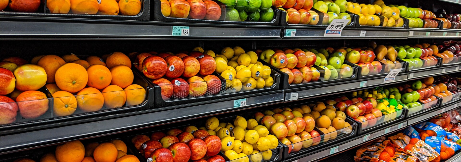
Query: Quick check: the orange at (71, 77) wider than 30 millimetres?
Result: yes
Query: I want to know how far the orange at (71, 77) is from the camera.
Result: 84.7 centimetres from the camera.
